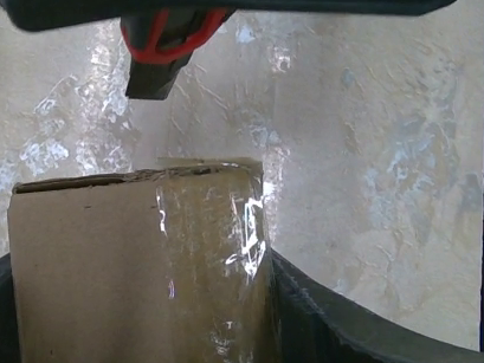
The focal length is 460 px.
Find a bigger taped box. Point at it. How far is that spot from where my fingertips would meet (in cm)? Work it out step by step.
Where the fingertips would meet: at (150, 257), depth ≈ 14.8 cm
Bigger taped box: at (150, 351), depth ≈ 10.3 cm
Ahead = object depth - fingertip depth = 10.3 - 14.8 = -4.5 cm
Right of the fingertips ≈ 0.3 cm
Down from the fingertips ≈ 1.4 cm
Distance = √(ahead² + right² + down²) = √((-4.5)² + 0.3² + 1.4²) = 4.7 cm
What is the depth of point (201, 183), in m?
0.107
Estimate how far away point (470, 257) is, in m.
0.218
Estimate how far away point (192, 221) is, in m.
0.106
